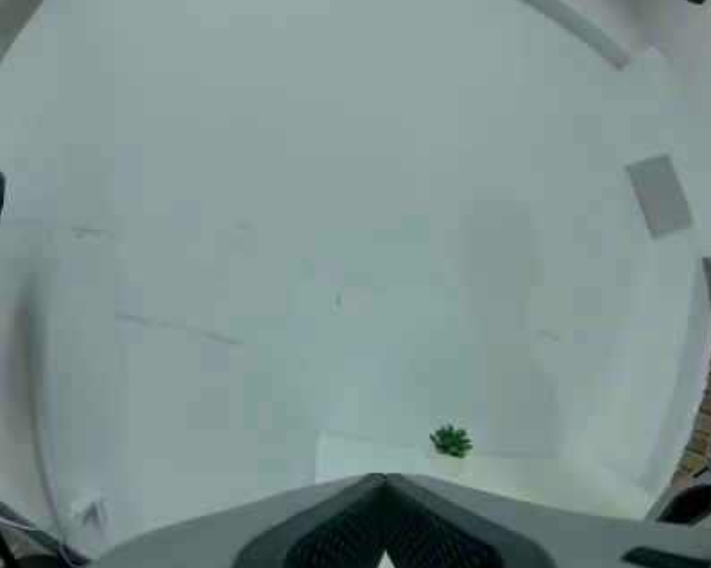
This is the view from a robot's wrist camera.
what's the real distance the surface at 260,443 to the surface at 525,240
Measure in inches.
26.5 inches
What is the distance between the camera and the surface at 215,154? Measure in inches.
18.7 inches
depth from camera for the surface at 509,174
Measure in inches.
20.8 inches
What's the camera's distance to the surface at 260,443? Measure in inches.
17.1 inches
